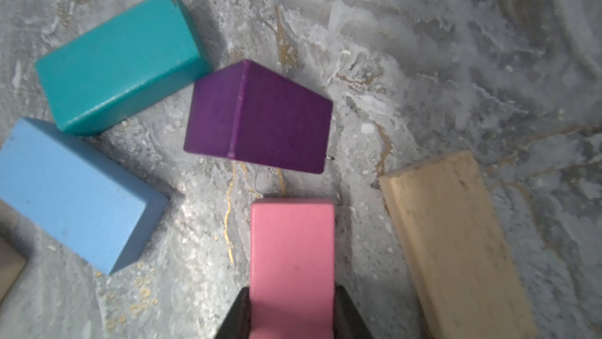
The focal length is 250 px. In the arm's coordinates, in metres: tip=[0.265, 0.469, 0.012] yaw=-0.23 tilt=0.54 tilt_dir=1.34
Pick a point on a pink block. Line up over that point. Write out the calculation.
Pink block: at (291, 225)
Where the gripper would land: (295, 302)
Error right in the image ≈ -0.002 m
Error up in the image ≈ 0.028 m
Image right, in the arm's axes = (cos(yaw), sin(yaw)) = (cos(-0.23), sin(-0.23)) = (0.974, -0.228)
Image up, in the arm's axes = (-sin(yaw), cos(yaw)) = (0.228, 0.974)
Move = error right × image right + error up × image up = -0.002 × (0.974, -0.228) + 0.028 × (0.228, 0.974) = (0.004, 0.028) m
Target = tip + move = (0.265, 0.469) + (0.004, 0.028) = (0.269, 0.497) m
Length of the move = √(0.004² + 0.028²) = 0.028 m
Already lined up (within 0.02 m)? 0.028 ≥ 0.02, so no
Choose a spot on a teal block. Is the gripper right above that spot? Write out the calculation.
Teal block: at (139, 57)
Where the gripper would land: (295, 302)
Error right in the image ≈ -0.055 m
Error up in the image ≈ 0.083 m
Image right, in the arm's axes = (cos(yaw), sin(yaw)) = (cos(-0.23), sin(-0.23)) = (0.974, -0.228)
Image up, in the arm's axes = (-sin(yaw), cos(yaw)) = (0.228, 0.974)
Move = error right × image right + error up × image up = -0.055 × (0.974, -0.228) + 0.083 × (0.228, 0.974) = (-0.035, 0.093) m
Target = tip + move = (0.265, 0.469) + (-0.035, 0.093) = (0.230, 0.562) m
Length of the move = √((-0.035)² + 0.093²) = 0.099 m
Lined up (within 0.02 m)? 0.099 ≥ 0.02, so no
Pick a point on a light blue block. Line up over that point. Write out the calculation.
Light blue block: at (67, 188)
Where the gripper would land: (295, 302)
Error right in the image ≈ -0.079 m
Error up in the image ≈ 0.040 m
Image right, in the arm's axes = (cos(yaw), sin(yaw)) = (cos(-0.23), sin(-0.23)) = (0.974, -0.228)
Image up, in the arm's axes = (-sin(yaw), cos(yaw)) = (0.228, 0.974)
Move = error right × image right + error up × image up = -0.079 × (0.974, -0.228) + 0.040 × (0.228, 0.974) = (-0.068, 0.057) m
Target = tip + move = (0.265, 0.469) + (-0.068, 0.057) = (0.197, 0.526) m
Length of the move = √((-0.068)² + 0.057²) = 0.089 m
Already lined up (within 0.02 m)? 0.089 ≥ 0.02, so no
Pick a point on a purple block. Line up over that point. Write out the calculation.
Purple block: at (259, 119)
Where the gripper would land: (295, 302)
Error right in the image ≈ -0.012 m
Error up in the image ≈ 0.060 m
Image right, in the arm's axes = (cos(yaw), sin(yaw)) = (cos(-0.23), sin(-0.23)) = (0.974, -0.228)
Image up, in the arm's axes = (-sin(yaw), cos(yaw)) = (0.228, 0.974)
Move = error right × image right + error up × image up = -0.012 × (0.974, -0.228) + 0.060 × (0.228, 0.974) = (0.002, 0.061) m
Target = tip + move = (0.265, 0.469) + (0.002, 0.061) = (0.267, 0.530) m
Length of the move = √(0.002² + 0.061²) = 0.061 m
Already lined up (within 0.02 m)? 0.061 ≥ 0.02, so no
